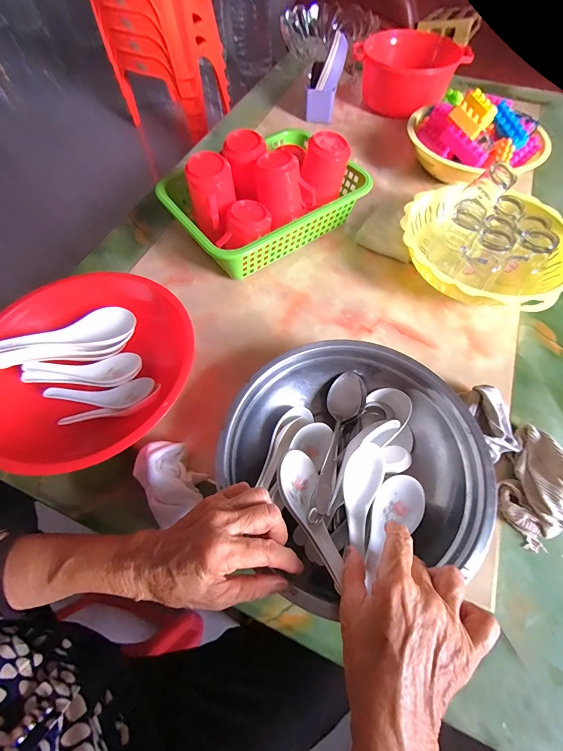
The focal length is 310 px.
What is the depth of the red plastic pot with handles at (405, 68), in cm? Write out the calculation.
Opposite edges: (353, 56), (474, 56)
Physical size parallel to the image plane ≈ 27.7 cm
Size in pixels = 474 − 353 = 121 px
Distance from the camera = focal length × physical size ÷ size in pixels = 310 × 27.7 ÷ 121 = 71.0 cm
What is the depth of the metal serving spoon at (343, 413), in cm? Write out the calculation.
Opposite edges: (357, 374), (308, 521)
Physical size parallel to the image plane ≈ 17.1 cm
Size in pixels = √((357 − 308)² + (521 − 374)²) = 155 px
Distance from the camera = focal length × physical size ÷ size in pixels = 310 × 17.1 ÷ 155 = 34.2 cm
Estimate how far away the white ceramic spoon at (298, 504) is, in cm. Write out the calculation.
Opposite edges: (296, 449), (339, 593)
Physical size parallel to the image plane ≈ 14.3 cm
Size in pixels = √((339 − 296)² + (593 − 449)²) = 150 px
Distance from the camera = focal length × physical size ÷ size in pixels = 310 × 14.3 ÷ 150 = 29.6 cm
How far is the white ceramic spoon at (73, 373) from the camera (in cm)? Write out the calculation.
Opposite edges: (20, 379), (142, 366)
Physical size parallel to the image plane ≈ 15.2 cm
Size in pixels = √((142 − 20)² + (379 − 366)²) = 123 px
Distance from the camera = focal length × physical size ÷ size in pixels = 310 × 15.2 ÷ 123 = 38.3 cm
